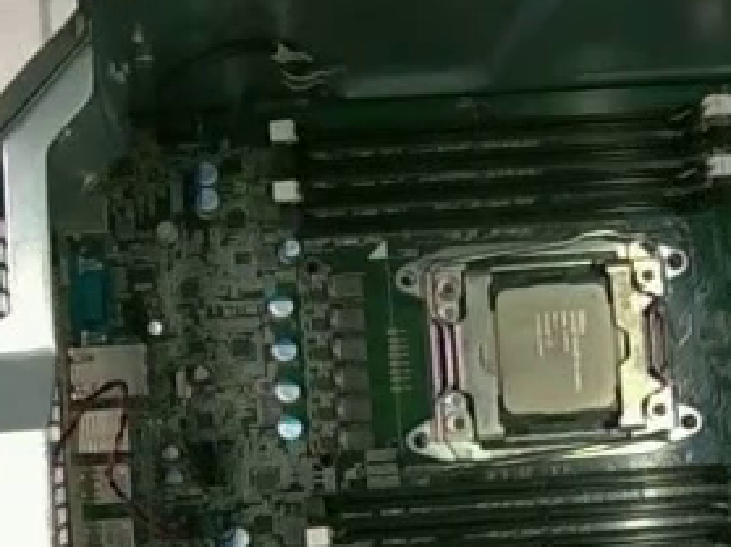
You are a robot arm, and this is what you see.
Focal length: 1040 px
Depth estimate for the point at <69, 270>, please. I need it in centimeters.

33.9 cm

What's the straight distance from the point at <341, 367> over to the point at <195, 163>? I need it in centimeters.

8.7 cm

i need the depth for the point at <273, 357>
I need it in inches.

13.8 in

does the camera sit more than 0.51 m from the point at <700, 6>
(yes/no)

no

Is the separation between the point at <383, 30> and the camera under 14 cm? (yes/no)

no

